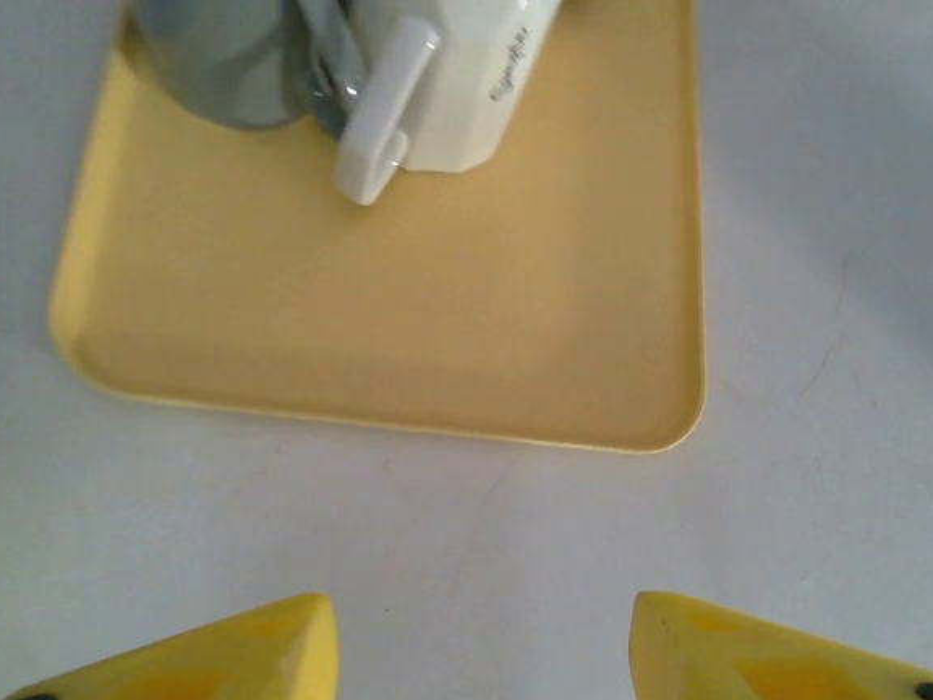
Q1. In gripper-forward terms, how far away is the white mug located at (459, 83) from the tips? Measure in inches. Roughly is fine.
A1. The white mug located at (459, 83) is 8 inches ahead.

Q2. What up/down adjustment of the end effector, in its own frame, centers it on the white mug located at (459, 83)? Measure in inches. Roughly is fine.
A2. For the arm to point straight at the white mug located at (459, 83), its up/down shift in the end effector's frame is 3 inches up.

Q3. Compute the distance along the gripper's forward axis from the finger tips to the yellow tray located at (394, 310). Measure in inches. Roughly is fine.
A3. 8 inches in the pointing direction.

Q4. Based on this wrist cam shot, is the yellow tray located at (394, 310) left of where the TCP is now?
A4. yep

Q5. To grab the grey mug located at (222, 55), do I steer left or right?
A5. Going by the photo, left.

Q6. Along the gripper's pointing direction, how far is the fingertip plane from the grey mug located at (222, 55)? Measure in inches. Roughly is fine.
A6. 8 inches along the approach axis.

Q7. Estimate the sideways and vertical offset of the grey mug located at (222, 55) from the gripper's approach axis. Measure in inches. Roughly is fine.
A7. The alignment correction needed for the grey mug located at (222, 55) in the gripper's own frame is 4 inches left and 3 inches up.

